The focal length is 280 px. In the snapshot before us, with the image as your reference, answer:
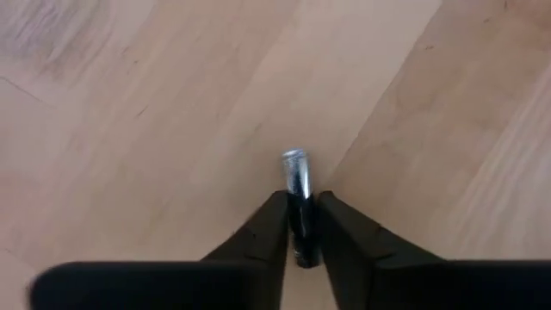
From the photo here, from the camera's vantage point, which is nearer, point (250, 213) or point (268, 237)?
point (268, 237)

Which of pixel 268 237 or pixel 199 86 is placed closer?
pixel 268 237

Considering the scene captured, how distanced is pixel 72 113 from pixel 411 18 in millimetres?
117

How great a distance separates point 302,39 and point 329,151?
38 millimetres

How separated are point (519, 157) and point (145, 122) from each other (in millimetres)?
125

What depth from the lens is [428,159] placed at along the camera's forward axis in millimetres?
92

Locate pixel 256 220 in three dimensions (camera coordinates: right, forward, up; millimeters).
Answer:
(-6, 79, -18)

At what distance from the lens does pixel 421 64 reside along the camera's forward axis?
9.2cm

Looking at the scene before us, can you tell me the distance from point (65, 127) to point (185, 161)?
0.042 meters

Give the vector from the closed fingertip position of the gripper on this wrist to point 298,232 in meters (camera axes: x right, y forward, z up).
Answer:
(-0.004, -0.021, -0.005)

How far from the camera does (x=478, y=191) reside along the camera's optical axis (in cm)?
9.3

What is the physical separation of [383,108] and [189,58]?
0.066 meters

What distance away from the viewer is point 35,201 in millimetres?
92

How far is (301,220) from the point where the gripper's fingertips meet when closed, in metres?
0.020

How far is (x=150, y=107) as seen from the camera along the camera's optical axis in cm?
9.2

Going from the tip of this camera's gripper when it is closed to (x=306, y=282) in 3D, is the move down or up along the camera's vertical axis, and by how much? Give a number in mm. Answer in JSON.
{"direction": "down", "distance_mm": 22}

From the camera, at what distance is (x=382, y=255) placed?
0.201 feet

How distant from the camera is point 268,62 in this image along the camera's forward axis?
9.1 centimetres

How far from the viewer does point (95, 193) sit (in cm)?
9.2

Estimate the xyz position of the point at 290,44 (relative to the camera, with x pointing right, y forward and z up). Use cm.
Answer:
(0.4, 9.1, 3.7)

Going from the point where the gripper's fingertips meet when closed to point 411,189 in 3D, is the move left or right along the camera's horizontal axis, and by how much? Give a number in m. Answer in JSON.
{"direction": "right", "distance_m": 0.035}

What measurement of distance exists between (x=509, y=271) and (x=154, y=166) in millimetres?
91

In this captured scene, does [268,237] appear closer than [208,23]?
Yes

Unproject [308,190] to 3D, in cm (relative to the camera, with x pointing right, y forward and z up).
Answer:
(1.0, 9.2, -1.1)

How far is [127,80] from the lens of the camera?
0.091m
